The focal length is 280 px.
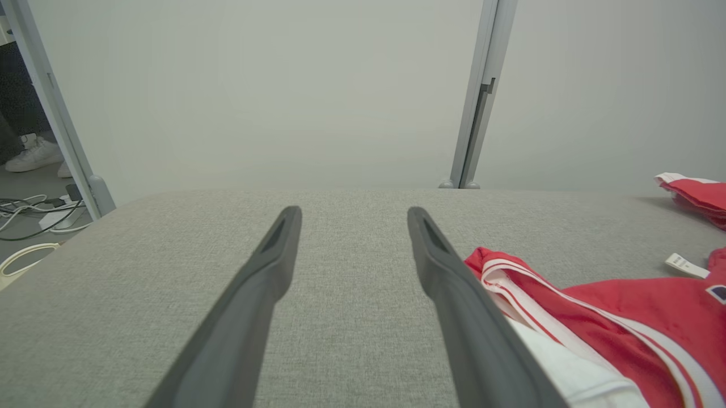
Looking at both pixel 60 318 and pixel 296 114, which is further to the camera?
pixel 296 114

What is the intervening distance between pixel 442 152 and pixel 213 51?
0.568 metres

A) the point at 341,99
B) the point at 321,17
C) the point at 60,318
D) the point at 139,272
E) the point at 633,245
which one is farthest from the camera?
the point at 341,99

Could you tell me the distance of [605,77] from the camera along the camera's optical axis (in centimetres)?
60.5

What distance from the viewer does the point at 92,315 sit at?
0.715 ft

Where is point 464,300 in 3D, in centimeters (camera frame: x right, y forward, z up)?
(2.5, 6.7, -2.5)

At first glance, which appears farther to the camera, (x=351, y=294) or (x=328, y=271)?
(x=328, y=271)

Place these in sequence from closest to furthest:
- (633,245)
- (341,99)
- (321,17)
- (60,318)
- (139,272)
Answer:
1. (60,318)
2. (139,272)
3. (633,245)
4. (321,17)
5. (341,99)

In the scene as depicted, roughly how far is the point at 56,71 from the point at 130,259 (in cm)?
67.3

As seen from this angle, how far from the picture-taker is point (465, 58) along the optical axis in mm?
593

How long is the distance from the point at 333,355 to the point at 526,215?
0.299 meters

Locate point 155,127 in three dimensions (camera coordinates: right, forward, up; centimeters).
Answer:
(-50.7, 66.4, 17.0)

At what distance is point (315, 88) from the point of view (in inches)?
24.47

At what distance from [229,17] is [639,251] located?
2.505ft

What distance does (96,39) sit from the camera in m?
0.569

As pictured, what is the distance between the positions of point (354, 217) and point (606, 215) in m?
0.337

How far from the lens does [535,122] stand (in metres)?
0.657

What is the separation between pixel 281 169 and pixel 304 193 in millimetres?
327

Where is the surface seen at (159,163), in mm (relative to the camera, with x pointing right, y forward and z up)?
(-532, 711, 87)

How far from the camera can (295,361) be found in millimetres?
187

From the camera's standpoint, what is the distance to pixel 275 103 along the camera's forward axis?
0.638m

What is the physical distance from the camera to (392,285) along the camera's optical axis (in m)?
0.245
